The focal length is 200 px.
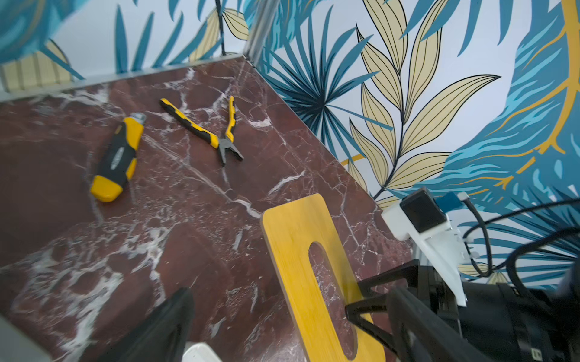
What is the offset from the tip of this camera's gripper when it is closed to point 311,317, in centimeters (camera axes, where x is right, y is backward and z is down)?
(2.0, -8.8, 6.6)

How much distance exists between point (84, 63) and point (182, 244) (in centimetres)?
33.2

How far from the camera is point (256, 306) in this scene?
0.31 m

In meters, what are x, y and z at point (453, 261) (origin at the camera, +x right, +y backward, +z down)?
(0.150, -0.185, 0.069)

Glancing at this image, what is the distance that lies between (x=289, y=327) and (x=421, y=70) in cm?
53.8

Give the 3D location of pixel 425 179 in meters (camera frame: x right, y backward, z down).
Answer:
(0.365, -0.544, -0.003)

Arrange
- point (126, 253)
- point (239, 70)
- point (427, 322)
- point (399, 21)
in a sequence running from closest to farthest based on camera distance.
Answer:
point (427, 322) → point (126, 253) → point (399, 21) → point (239, 70)

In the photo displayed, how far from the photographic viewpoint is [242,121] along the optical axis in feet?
1.53

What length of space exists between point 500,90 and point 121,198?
2.212ft

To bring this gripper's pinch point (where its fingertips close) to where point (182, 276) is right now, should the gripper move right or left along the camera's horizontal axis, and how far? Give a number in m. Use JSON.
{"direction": "left", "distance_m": 0.148}

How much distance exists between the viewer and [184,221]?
0.31 m

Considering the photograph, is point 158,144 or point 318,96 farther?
point 318,96

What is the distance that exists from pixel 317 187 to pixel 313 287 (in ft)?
1.01

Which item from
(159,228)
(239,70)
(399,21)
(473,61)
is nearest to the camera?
(159,228)

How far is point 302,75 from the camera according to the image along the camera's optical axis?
59.4 cm

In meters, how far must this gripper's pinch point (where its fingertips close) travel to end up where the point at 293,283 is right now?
0.10

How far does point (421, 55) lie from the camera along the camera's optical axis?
427 mm

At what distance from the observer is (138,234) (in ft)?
0.91

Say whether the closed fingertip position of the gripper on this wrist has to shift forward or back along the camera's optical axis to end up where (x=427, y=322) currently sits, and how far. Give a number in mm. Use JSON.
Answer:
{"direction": "back", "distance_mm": 25}

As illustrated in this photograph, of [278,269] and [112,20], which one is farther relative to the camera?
[112,20]

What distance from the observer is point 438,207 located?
180mm

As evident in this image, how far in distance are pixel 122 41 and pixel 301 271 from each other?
18.40 inches

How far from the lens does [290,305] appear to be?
173 millimetres

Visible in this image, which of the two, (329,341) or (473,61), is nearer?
(329,341)

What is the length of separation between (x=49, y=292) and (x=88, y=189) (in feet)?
0.38

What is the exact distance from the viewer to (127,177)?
0.934 ft

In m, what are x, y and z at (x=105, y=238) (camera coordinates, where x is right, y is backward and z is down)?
(-0.234, -0.258, 0.069)
